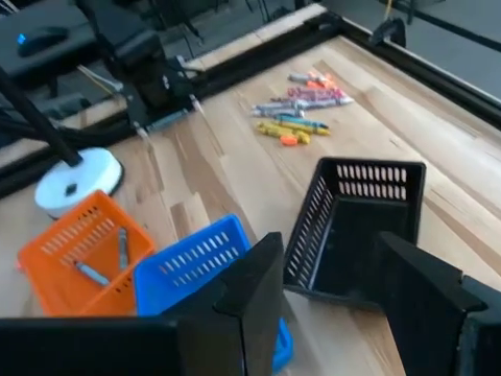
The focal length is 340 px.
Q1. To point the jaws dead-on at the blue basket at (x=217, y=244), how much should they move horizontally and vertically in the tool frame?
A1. Left 10.0 centimetres, down 12.6 centimetres

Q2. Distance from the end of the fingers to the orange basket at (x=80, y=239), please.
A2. ~43.4 centimetres

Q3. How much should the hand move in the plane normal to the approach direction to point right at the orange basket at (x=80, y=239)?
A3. Left 29.3 centimetres, down 15.6 centimetres

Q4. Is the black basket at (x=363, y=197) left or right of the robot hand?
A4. Right

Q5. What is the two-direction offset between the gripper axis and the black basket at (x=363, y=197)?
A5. Right 6.0 centimetres, down 9.2 centimetres

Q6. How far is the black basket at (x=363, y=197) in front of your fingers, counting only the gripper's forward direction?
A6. ~26.3 centimetres

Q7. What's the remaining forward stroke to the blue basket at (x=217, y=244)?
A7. ~21.6 centimetres

